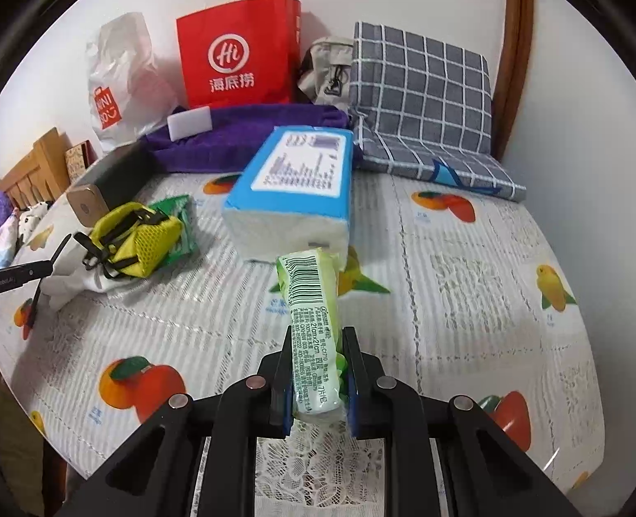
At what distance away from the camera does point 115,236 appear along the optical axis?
0.185 meters

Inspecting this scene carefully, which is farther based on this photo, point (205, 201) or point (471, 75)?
point (471, 75)

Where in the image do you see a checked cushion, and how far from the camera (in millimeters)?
(418, 97), 334 millimeters

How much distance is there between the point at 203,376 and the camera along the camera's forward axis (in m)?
0.138

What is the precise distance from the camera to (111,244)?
6.68 inches

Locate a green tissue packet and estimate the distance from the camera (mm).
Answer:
(314,318), 92 mm

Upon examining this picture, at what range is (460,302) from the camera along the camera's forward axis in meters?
0.177

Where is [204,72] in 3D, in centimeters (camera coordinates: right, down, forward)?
(-22.5, -37.3, 36.7)

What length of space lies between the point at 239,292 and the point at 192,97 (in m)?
0.482

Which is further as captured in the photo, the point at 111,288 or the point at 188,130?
the point at 188,130

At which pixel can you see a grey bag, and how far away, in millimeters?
(328, 67), 375 millimeters

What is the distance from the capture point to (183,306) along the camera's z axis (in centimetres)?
17.1

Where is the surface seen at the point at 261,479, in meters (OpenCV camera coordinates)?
(-0.032, 0.121, 0.097)

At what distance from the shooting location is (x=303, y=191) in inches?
6.74

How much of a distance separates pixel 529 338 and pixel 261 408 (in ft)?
0.706

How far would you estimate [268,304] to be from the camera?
0.175m

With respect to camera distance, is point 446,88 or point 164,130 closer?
point 446,88

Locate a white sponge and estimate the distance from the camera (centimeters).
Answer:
[189,122], 36.5 centimeters

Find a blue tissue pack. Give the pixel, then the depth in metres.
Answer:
(295, 186), 0.175 metres

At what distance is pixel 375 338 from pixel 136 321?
0.600 feet

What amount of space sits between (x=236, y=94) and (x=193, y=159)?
222 mm

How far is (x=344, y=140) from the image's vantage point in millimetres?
234
